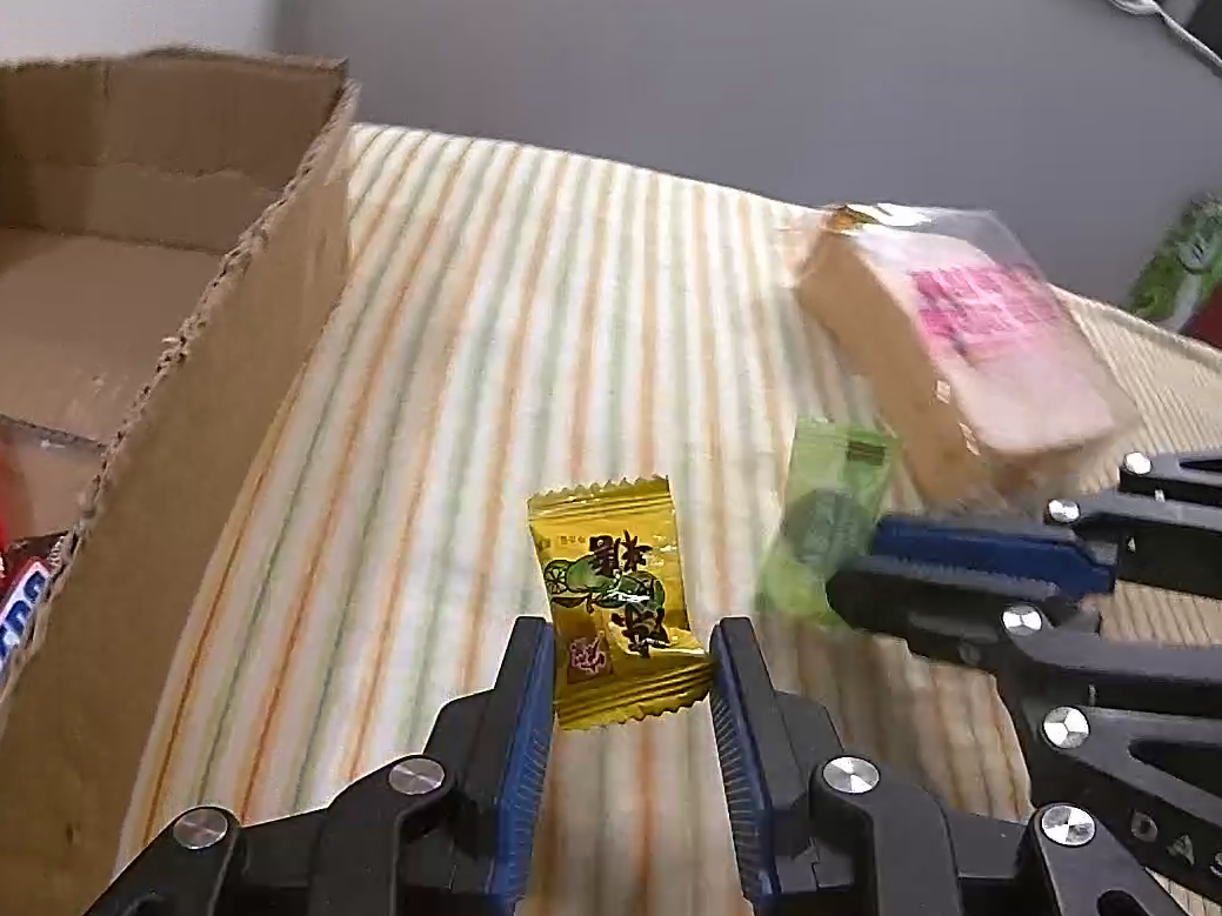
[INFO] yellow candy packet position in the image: <613, 601>
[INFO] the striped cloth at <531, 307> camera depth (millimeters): 210
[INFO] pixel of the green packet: <1201, 248>
